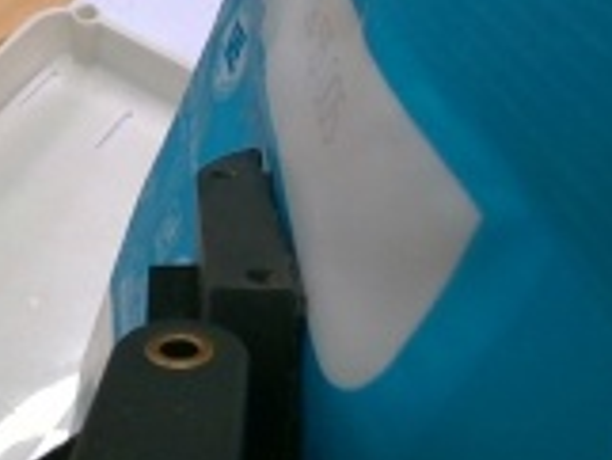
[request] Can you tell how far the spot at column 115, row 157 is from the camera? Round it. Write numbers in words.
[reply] Forty-seven centimetres
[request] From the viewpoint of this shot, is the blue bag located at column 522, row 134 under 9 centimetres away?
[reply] Yes
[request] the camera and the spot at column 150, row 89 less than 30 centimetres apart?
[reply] No
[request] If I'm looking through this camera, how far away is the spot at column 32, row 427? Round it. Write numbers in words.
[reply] Thirty-seven centimetres
